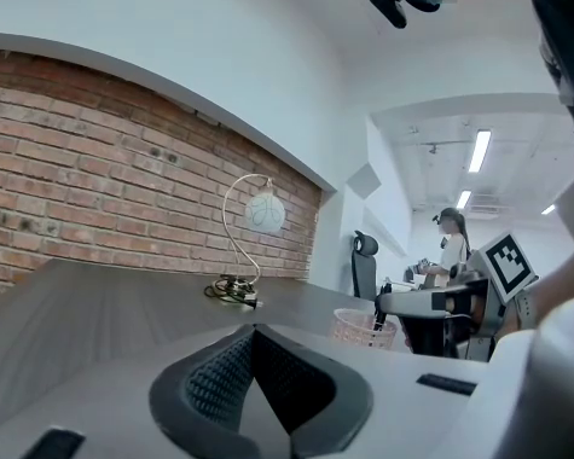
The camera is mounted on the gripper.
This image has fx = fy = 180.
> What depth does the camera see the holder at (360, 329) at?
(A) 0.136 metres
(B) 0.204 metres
B
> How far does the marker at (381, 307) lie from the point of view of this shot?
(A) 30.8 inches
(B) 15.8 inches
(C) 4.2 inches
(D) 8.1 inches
D
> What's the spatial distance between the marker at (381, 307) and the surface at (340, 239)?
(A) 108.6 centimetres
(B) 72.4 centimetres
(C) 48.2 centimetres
A
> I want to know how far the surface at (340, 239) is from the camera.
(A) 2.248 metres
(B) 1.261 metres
B
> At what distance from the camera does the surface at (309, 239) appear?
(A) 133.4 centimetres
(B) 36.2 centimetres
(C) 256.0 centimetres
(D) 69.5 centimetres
A
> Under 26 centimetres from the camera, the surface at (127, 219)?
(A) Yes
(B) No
B
